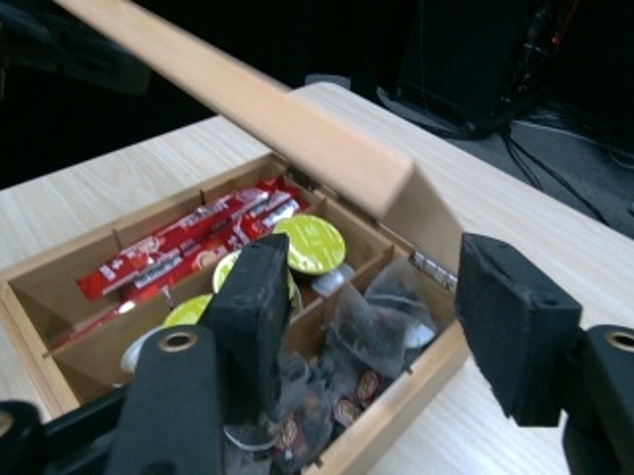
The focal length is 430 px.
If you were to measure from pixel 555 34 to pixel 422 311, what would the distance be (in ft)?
6.58

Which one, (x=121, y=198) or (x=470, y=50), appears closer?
(x=121, y=198)

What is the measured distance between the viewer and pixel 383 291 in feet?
0.93

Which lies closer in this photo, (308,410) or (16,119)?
(308,410)

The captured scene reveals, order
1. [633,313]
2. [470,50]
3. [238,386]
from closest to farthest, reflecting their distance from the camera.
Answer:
[238,386]
[633,313]
[470,50]

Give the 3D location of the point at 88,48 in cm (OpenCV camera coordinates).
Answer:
(-11.4, -9.4, 21.8)

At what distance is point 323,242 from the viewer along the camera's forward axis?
309 mm

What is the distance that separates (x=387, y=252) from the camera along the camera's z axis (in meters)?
0.30

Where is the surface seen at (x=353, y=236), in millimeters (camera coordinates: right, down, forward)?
(28, -1, 330)

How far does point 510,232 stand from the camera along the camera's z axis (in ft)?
1.44

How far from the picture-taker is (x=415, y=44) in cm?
174.7

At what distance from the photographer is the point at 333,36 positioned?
175.1cm

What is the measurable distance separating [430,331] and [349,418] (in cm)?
7.4

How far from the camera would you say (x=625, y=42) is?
152.3 centimetres

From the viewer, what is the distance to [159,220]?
32.3 cm

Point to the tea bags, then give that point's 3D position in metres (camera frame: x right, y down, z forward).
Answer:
[363,327], at (0.028, 0.054, 0.258)

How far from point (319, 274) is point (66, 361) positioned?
0.16 metres
